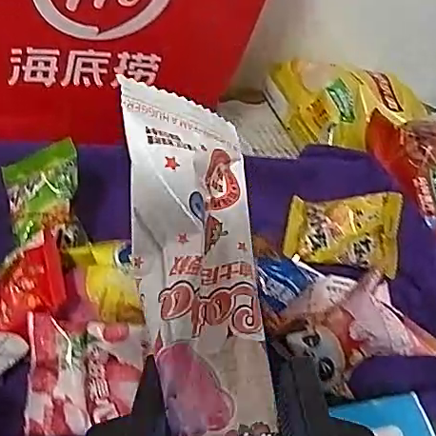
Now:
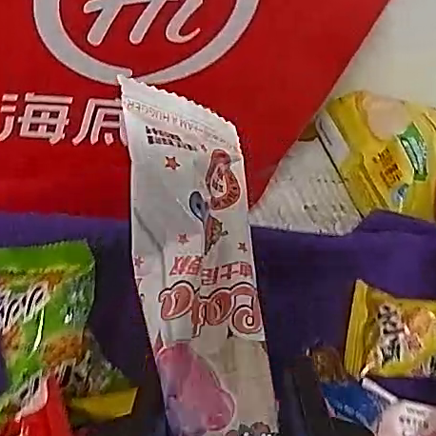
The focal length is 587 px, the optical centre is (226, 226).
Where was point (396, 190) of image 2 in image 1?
[325, 129]
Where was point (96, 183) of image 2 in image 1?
[79, 115]
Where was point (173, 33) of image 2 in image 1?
out of view
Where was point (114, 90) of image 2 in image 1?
[88, 46]
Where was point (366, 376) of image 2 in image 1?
[300, 260]
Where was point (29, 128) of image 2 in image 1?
[30, 75]
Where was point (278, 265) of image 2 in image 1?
hidden
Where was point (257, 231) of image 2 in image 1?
hidden
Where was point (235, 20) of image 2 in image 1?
out of view
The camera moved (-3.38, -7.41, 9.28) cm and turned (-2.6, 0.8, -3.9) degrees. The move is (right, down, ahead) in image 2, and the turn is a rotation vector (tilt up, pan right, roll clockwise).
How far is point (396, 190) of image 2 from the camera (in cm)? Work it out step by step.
Same point in image 1: (325, 129)
Lens distortion: too large to triangulate
Depth by eye ≈ 39.2 cm
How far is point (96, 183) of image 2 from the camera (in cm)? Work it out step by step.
Same point in image 1: (79, 115)
Lens distortion: too large to triangulate
Depth by eye ≈ 27.4 cm
